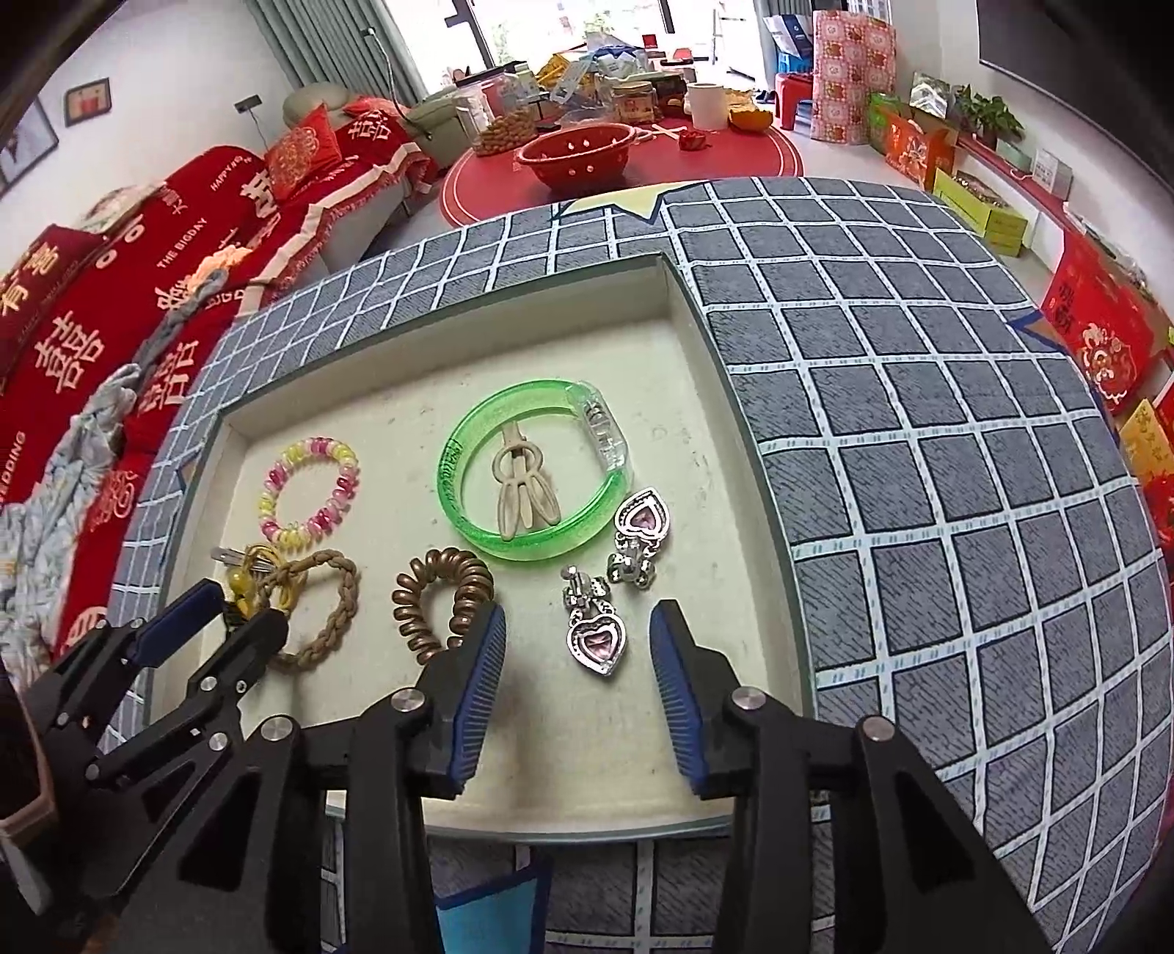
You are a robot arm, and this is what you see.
distance camera the heart earring seen at column 596, row 637
Report lengths in millimeters.
137 millimetres
Would you mind estimating how wide the heart earring seen at column 596, row 637 is, in millimeters?
16 millimetres
Tell me how far into the scene the shallow cream tray seen at column 577, row 756 sits, measured from the camera. Report lengths in millimeters.
125 millimetres
